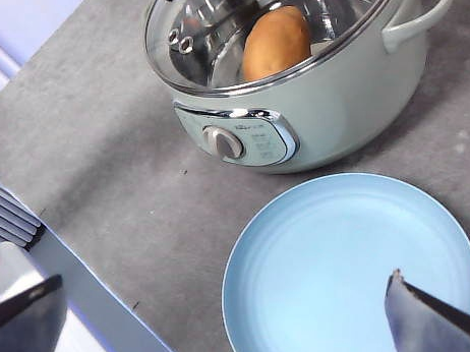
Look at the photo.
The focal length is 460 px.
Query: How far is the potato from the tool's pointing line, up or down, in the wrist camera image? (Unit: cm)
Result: up: 5.2 centimetres
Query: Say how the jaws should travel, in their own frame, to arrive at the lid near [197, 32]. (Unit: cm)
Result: left: 2.9 centimetres, up: 6.2 centimetres, forward: 38.1 centimetres
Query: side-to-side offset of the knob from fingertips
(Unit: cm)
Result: left: 0.3 centimetres
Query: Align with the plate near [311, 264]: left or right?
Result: right
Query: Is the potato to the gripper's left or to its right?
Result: right
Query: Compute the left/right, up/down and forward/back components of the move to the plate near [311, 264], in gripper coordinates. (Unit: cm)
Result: right: 7.4 centimetres, down: 12.6 centimetres, forward: 23.9 centimetres
